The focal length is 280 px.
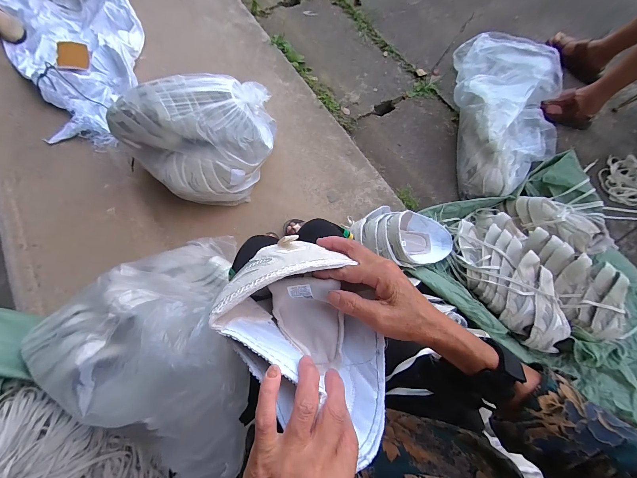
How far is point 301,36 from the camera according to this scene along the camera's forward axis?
1.17 meters

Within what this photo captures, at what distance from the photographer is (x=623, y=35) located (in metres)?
0.89

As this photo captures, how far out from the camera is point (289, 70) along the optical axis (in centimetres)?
108.7

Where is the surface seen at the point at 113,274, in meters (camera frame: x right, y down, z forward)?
(-0.493, 0.084, 0.666)

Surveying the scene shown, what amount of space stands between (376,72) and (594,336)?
42.33 inches

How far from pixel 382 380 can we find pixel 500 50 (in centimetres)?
112.9

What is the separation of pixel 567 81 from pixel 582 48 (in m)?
0.10

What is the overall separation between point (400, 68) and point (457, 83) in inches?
10.29

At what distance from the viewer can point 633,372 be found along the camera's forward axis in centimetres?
55.4

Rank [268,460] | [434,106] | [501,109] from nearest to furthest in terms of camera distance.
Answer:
1. [268,460]
2. [501,109]
3. [434,106]

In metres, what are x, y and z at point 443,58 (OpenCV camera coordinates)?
(0.498, -0.720, 1.103)

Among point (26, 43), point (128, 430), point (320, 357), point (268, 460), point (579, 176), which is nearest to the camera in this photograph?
point (268, 460)

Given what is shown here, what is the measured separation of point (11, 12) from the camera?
3.866 ft

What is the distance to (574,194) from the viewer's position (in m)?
0.73

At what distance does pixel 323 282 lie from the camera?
0.29m

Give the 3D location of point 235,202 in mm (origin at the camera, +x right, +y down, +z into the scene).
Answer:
(-258, -114, 861)

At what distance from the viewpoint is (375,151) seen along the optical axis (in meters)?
0.98

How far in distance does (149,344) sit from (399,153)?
0.89 metres

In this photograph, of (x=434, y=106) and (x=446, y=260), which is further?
(x=434, y=106)

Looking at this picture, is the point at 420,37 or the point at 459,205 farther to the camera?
the point at 420,37

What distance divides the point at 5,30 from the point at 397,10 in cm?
165.7

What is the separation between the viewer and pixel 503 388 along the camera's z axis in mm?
250

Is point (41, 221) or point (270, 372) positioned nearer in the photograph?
point (270, 372)
